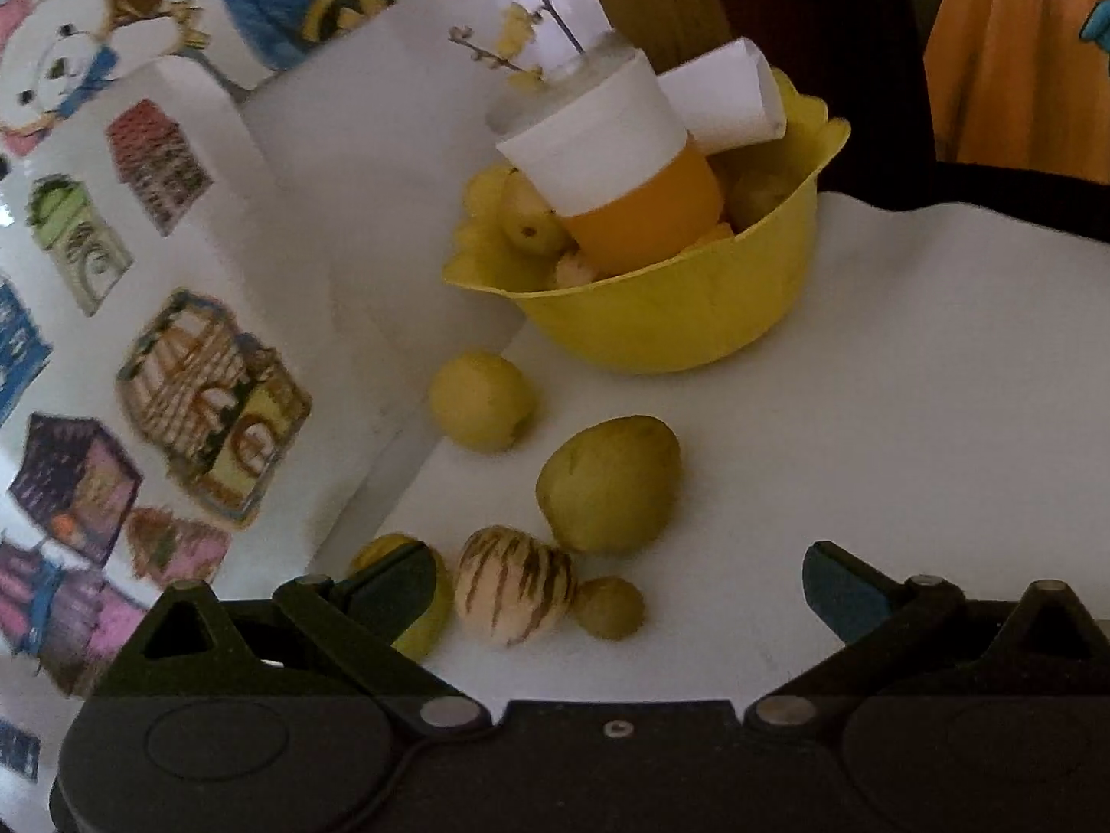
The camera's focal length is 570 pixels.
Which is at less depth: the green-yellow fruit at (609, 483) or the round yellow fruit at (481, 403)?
The green-yellow fruit
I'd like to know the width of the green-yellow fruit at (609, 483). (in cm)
6.2 cm
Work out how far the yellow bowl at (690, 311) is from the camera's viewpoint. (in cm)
24.6 cm
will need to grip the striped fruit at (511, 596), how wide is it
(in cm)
4.8 cm
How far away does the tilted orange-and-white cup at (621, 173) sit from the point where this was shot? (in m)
0.237 m
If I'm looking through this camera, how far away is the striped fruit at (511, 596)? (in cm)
20.9 cm
